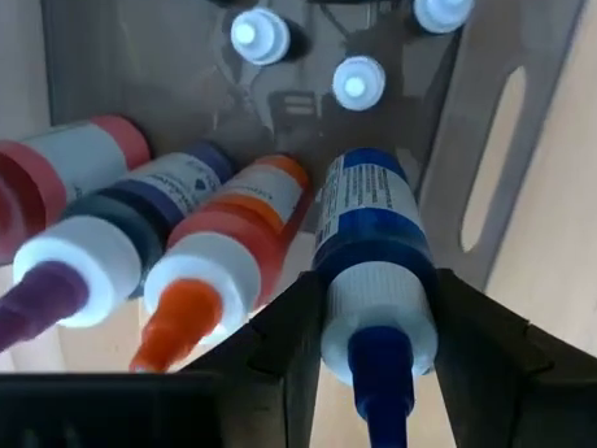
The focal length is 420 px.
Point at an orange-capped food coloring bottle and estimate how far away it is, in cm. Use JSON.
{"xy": [213, 278], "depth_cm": 10.5}
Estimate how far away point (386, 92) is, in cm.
18.0
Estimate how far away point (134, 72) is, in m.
0.185
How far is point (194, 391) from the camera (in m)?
0.035
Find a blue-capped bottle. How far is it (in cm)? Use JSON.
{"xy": [371, 259], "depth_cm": 10.1}
